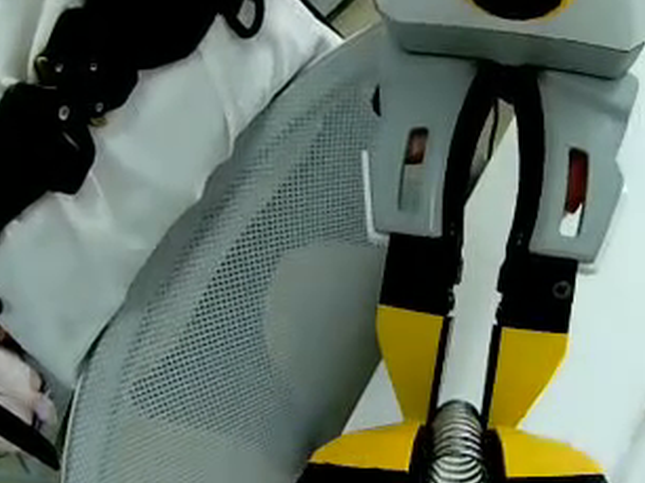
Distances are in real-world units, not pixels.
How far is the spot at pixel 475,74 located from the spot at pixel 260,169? 18.7 centimeters
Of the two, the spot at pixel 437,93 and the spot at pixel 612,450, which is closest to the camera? The spot at pixel 437,93
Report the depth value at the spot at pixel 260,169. 29.1 centimeters
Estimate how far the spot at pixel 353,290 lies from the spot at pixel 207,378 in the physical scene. 13.0 centimeters
